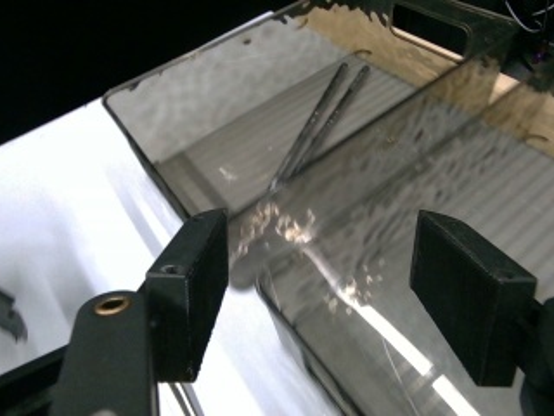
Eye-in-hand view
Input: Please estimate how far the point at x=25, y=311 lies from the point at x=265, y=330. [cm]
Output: roughly 17.0 cm
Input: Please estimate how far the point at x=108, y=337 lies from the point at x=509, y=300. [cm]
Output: roughly 7.0 cm
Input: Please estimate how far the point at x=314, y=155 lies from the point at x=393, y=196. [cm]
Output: roughly 11.5 cm
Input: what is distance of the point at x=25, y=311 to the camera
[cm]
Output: 26.1 cm or so.
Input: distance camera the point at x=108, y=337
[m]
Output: It's 0.058 m away.
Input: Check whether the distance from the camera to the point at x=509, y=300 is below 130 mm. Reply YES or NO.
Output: YES.
